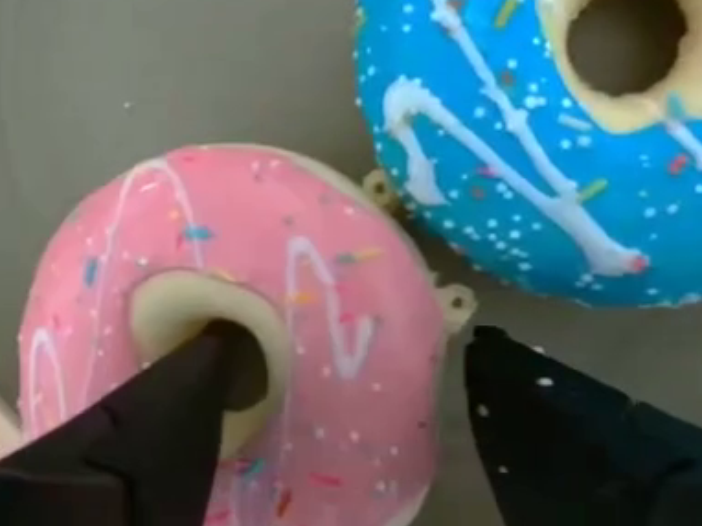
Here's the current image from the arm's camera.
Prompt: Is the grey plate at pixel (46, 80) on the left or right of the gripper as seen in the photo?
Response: left

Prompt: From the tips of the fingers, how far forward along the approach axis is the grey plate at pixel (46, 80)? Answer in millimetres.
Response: 47 mm

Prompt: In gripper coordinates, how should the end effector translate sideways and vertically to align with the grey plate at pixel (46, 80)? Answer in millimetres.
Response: 67 mm to the left / 44 mm up

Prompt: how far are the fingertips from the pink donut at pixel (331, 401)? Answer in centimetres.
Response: 2 cm

